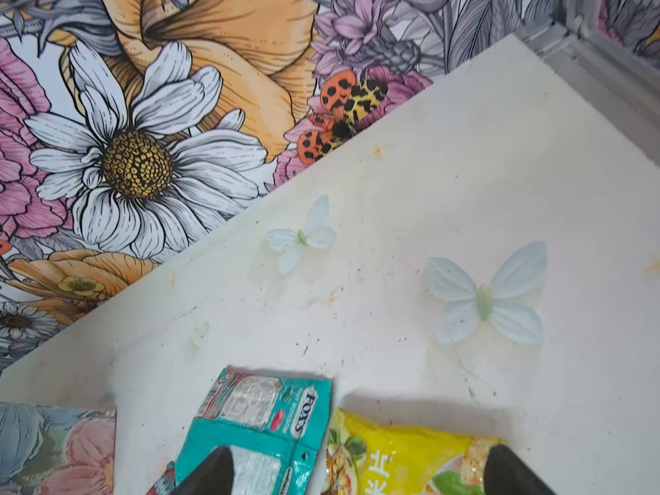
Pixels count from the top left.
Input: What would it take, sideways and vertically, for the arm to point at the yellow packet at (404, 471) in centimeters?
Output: right 3.0; down 12.3
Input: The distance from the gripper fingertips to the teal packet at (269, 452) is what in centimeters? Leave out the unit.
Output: 21.3
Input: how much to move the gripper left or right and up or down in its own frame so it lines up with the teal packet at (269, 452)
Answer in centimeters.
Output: left 8.1; down 15.8
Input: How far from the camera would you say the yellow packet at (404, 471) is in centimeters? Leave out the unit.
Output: 22.1
